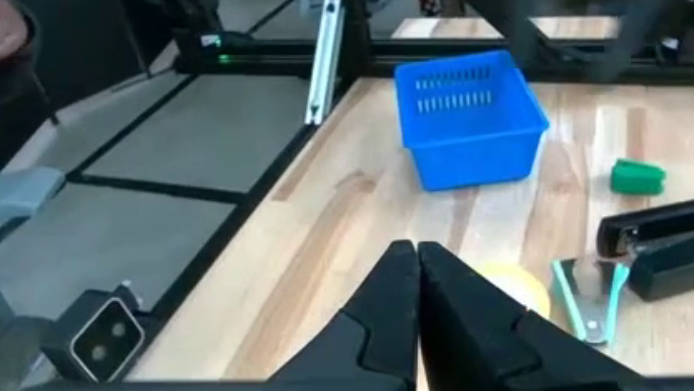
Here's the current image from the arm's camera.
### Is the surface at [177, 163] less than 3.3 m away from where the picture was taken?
Yes.

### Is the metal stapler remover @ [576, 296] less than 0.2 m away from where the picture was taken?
No.

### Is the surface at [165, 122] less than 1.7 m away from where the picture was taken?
No.

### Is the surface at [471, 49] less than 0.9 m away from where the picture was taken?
Yes.

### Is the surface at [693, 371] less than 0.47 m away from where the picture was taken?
Yes.

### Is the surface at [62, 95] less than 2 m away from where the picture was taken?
No.

